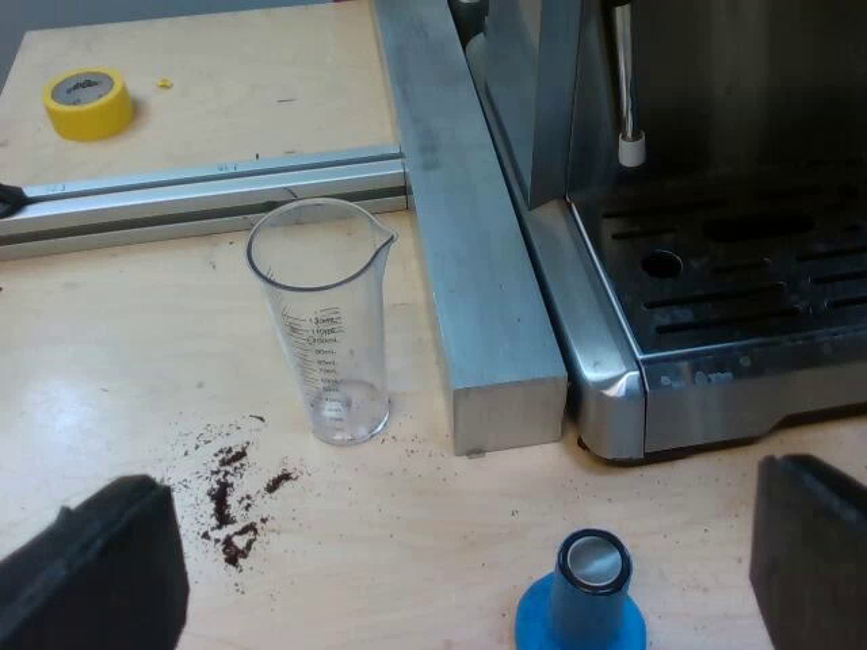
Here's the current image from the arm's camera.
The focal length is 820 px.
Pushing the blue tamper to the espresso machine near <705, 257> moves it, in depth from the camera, farther
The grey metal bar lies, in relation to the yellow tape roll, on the right side of it in the image.
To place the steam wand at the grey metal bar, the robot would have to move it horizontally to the left in the image.
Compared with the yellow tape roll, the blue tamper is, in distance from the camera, closer.
